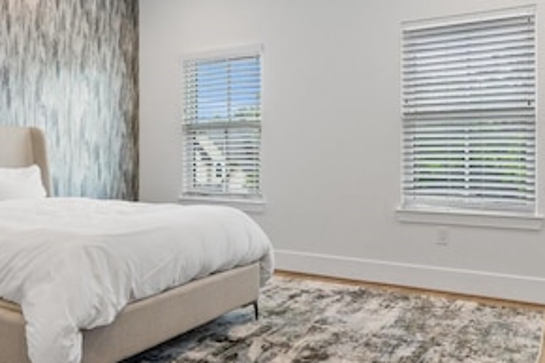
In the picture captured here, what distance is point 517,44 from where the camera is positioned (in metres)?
4.30

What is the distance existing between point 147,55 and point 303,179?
88.6 inches

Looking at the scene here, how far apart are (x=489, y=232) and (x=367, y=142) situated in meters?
1.13

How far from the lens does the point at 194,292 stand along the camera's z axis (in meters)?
3.03

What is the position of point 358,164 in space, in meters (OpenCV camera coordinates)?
(0.69, -0.15, 4.87)

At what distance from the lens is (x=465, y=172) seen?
14.8 ft

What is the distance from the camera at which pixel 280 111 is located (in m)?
5.22

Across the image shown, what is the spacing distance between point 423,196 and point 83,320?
312 centimetres

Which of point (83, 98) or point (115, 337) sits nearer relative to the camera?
point (115, 337)

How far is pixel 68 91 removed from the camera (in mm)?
5170

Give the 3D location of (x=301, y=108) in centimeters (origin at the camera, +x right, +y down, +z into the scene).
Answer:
(24, -66, 511)

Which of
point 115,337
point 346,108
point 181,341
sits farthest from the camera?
point 346,108

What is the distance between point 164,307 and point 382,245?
243 centimetres

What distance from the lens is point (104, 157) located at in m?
5.62

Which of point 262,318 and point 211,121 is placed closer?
point 262,318

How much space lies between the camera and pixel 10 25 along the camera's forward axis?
4572 mm

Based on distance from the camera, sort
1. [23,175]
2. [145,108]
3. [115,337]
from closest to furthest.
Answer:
1. [115,337]
2. [23,175]
3. [145,108]

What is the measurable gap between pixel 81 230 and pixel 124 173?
11.3 feet

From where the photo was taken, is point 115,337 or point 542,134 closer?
point 115,337

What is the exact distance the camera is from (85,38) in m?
5.33

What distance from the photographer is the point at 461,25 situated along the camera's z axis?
14.6ft

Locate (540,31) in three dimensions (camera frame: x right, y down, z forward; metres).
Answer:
(1.83, -1.05, 4.20)

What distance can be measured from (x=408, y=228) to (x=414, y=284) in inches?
17.2
